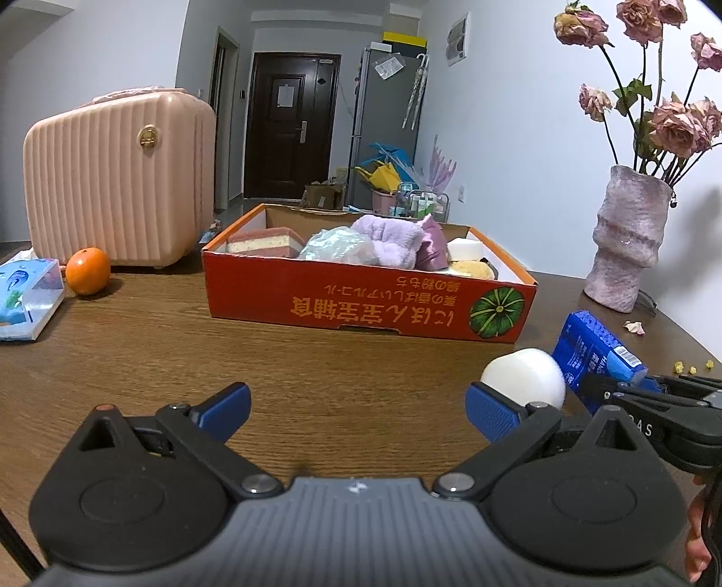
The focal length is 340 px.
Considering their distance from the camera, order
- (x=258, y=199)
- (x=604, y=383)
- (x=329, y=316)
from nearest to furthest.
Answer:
(x=604, y=383) < (x=329, y=316) < (x=258, y=199)

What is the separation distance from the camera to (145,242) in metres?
0.36

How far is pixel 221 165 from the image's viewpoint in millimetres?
3431

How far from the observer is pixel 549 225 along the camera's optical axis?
0.98m

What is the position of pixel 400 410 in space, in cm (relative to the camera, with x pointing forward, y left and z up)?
(23.6, -3.0, -7.8)

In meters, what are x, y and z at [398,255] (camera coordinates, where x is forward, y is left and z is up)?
(0.322, -0.037, 0.045)

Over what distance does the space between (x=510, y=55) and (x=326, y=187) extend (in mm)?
3095

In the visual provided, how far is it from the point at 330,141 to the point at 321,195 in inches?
36.16

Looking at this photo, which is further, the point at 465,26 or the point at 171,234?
the point at 465,26

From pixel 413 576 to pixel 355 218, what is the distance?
1.598 ft

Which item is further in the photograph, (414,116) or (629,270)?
(414,116)

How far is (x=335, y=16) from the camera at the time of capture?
3.16m

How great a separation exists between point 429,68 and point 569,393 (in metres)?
2.89

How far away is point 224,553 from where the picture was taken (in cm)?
3.8

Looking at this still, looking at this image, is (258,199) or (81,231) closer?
(81,231)

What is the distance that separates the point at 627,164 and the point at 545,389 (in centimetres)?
80.5

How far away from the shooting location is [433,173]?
2215 mm

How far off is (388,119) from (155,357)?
9.424ft

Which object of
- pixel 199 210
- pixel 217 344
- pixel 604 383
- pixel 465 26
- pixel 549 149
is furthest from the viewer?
pixel 465 26

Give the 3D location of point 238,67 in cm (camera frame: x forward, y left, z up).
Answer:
(312.5, 144.0, 280.4)

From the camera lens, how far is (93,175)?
0.31 m

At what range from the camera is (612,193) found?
0.42m

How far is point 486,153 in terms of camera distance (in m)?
1.43
